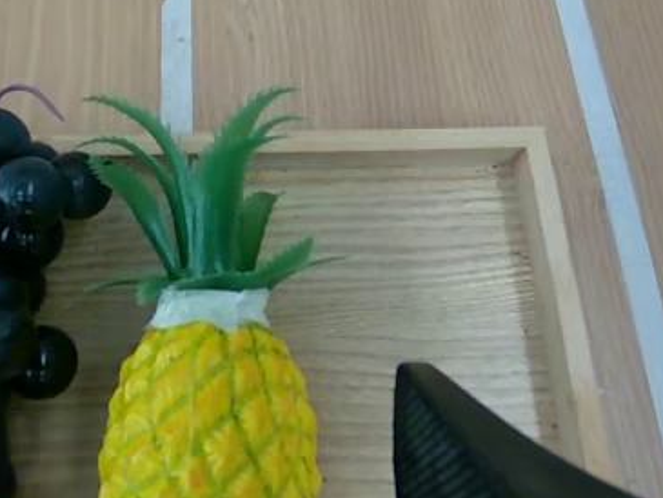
Input: Along the viewing direction, how far away is the point at <469, 229>? No need to be exact. Reply in plain English.
Output: 25 cm from the camera.
Input: I'm trying to tell which is farther from the camera, the point at <607, 280> or the point at <60, 231>. Reply in plain English.
Output: The more distant is the point at <607, 280>.
Input: checking depth order, the point at <395, 253> or the point at <162, 351> nearer the camera? Reply in plain English.
Output: I'd say the point at <162, 351>.
Input: Say how far the point at <395, 253> is from the point at <60, 231>. No need to be exact. Reply in plain English.
Output: I get 11 cm.
Input: If you stretched a string from the point at <469, 229> straight to the point at <120, 159>, how long would it be? No need to be exact. Reply in plain English.
Output: approx 12 cm
Input: Distance of the point at <333, 46> from the lens? No need to be exact. Reply in plain English.
Output: It's roughly 28 cm from the lens.
